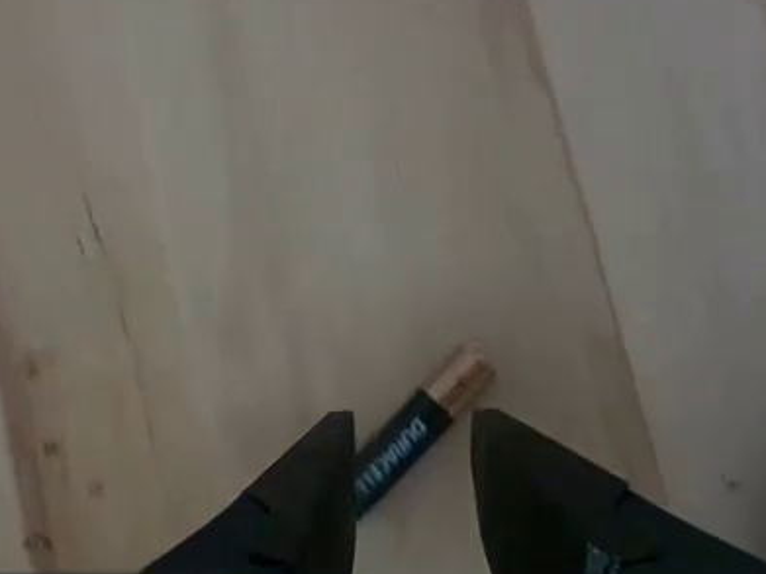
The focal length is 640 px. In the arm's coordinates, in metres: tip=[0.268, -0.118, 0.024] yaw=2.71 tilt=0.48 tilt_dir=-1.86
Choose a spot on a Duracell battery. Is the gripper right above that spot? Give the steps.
Duracell battery: pixel (402, 441)
Where the gripper would land: (404, 436)
Offset right in the picture ≈ 0.000 m
Offset up in the picture ≈ -0.001 m
Picture right, in the arm's axes = (cos(yaw), sin(yaw)) = (cos(2.71), sin(2.71)) = (-0.908, 0.418)
Picture up, in the arm's axes = (-sin(yaw), cos(yaw)) = (-0.418, -0.908)
Move = offset right · picture right + offset up · picture up = 0.000 · (-0.908, 0.418) + (-0.001) · (-0.418, -0.908) = (0.000, 0.001) m
New position = tip + move = (0.268, -0.118) + (0.000, 0.001) = (0.268, -0.117) m
Length of the move = √(0.000² + 0.001²) = 0.001 m
Lined up (within 0.02 m)? 0.001 < 0.02, so yes
